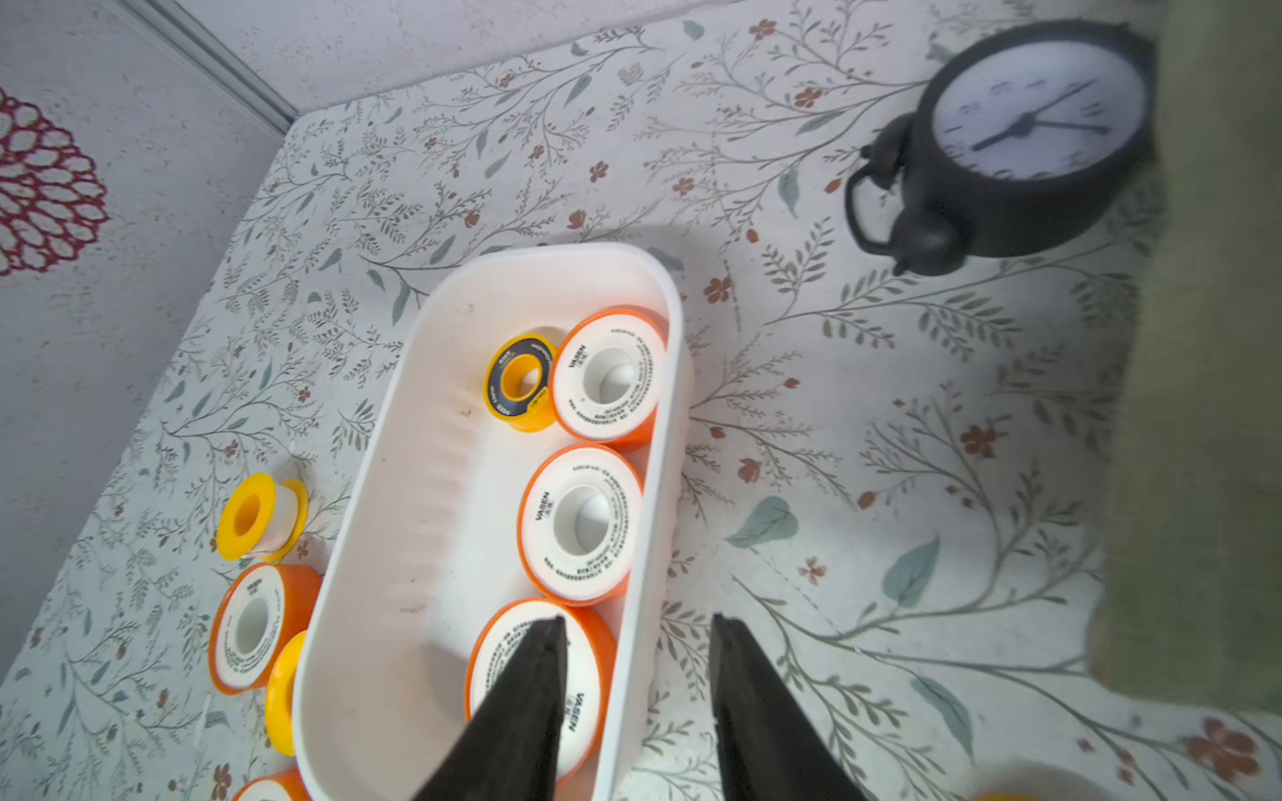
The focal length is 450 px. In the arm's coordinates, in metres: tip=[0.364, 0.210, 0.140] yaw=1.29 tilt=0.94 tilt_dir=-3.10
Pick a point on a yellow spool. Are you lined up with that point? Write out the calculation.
Yellow spool: at (518, 402)
Where the gripper would land if lowered vertically: (747, 624)
Error right in the picture ~ -0.122 m
Error up in the picture ~ 0.109 m
Picture right, in the arm's axes = (cos(yaw), sin(yaw)) = (cos(1.29), sin(1.29)) = (0.277, 0.961)
Picture up, in the arm's axes = (-sin(yaw), cos(yaw)) = (-0.961, 0.277)
Move = error right * picture right + error up * picture up = -0.122 * (0.277, 0.961) + 0.109 * (-0.961, 0.277) = (-0.139, -0.087) m
New position = tip + move = (0.364, 0.210) + (-0.139, -0.087) = (0.225, 0.123) m
Distance to move = sqrt((-0.139)**2 + (-0.087)**2) = 0.164 m
Lined up (within 0.02 m)? 0.164 >= 0.02, so no
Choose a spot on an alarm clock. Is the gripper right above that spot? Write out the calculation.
Alarm clock: at (1025, 135)
Where the gripper would land if lowered vertically: (747, 624)
Error right in the picture ~ 0.143 m
Error up in the picture ~ 0.185 m
Picture right, in the arm's axes = (cos(yaw), sin(yaw)) = (cos(1.29), sin(1.29)) = (0.277, 0.961)
Picture up, in the arm's axes = (-sin(yaw), cos(yaw)) = (-0.961, 0.277)
Move = error right * picture right + error up * picture up = 0.143 * (0.277, 0.961) + 0.185 * (-0.961, 0.277) = (-0.138, 0.189) m
New position = tip + move = (0.364, 0.210) + (-0.138, 0.189) = (0.226, 0.399) m
Distance to move = sqrt((-0.138)**2 + 0.189**2) = 0.234 m
Lined up (within 0.02 m)? 0.234 >= 0.02, so no
